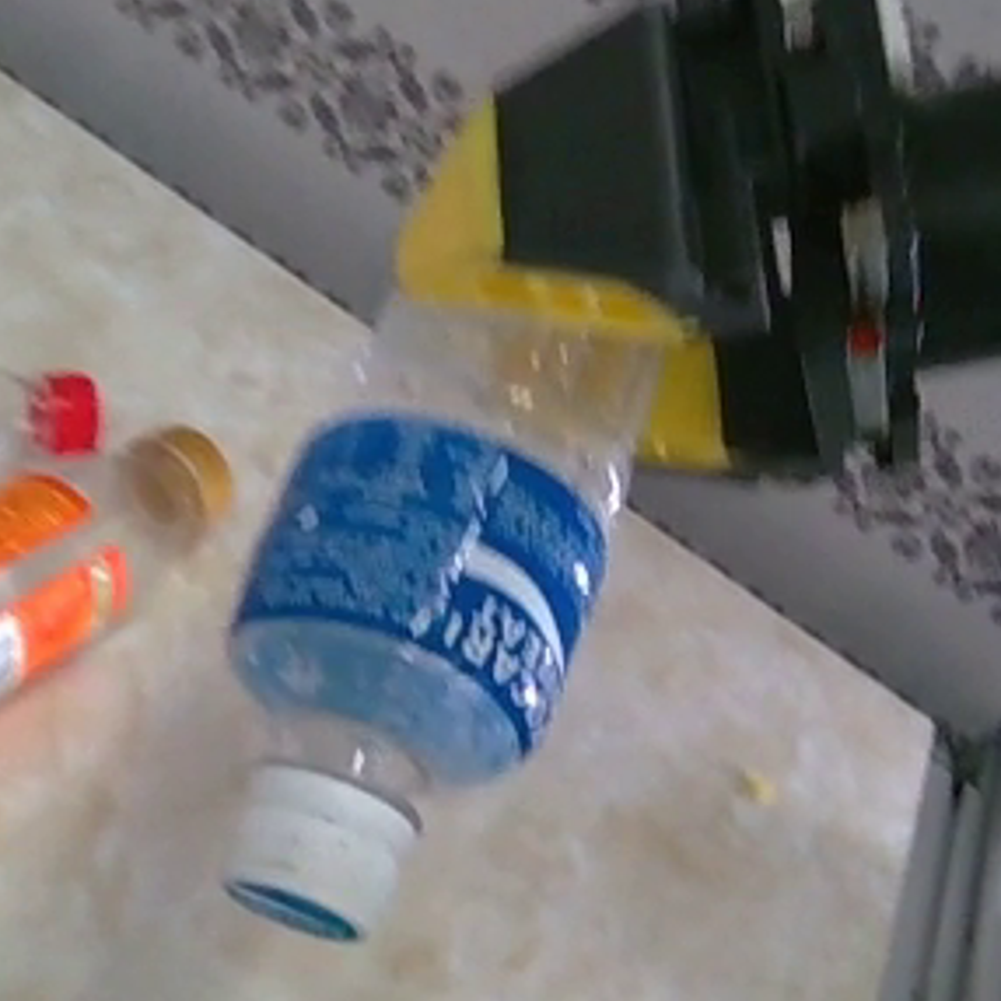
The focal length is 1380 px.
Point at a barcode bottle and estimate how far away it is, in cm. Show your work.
Pixel: (432, 547)
Opposite edges: (296, 924), (521, 317)
Size in pixels = √((521 − 296)² + (924 − 317)²) = 647 px
Real size ≈ 12.0 cm
Distance from the camera = focal length × real size / size in pixels = 1380 × 12.0 / 647 = 25.6 cm
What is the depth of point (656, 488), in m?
0.697
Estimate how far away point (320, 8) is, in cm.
61.4
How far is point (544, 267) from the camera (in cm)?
24.7
